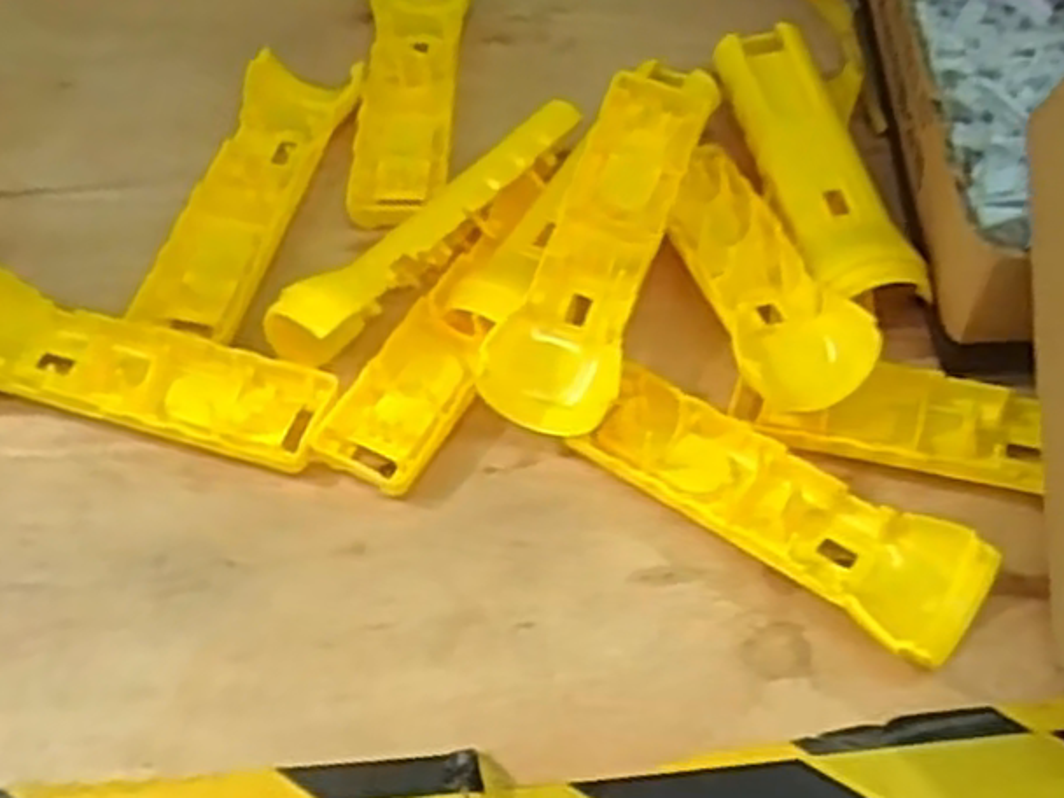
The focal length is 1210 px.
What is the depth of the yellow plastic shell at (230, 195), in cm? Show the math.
Edges: (357, 63), (219, 341)
Actual span: about 13.6 cm
Span in the image = sqrt((357 - 219)^2 + (341 - 63)^2) = 310 px
Depth = focal length * actual span / span in the image = 1210 * 13.6 / 310 = 53.1 cm
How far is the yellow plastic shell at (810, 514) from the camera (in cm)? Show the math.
Edges: (621, 394), (976, 617)
Actual span: about 15.2 cm
Span in the image = sqrt((976 - 621)^2 + (617 - 394)^2) = 419 px
Depth = focal length * actual span / span in the image = 1210 * 15.2 / 419 = 43.9 cm
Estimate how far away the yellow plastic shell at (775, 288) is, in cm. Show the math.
Edges: (680, 192), (858, 389)
Actual span: about 10.5 cm
Span in the image = sqrt((858 - 680)^2 + (389 - 192)^2) = 266 px
Depth = focal length * actual span / span in the image = 1210 * 10.5 / 266 = 47.8 cm
